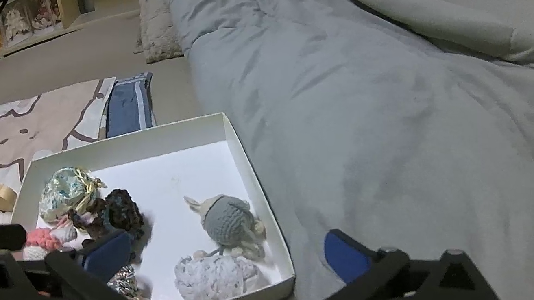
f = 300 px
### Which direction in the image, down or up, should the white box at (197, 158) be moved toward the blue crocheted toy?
Down.

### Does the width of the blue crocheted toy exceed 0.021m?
Yep.

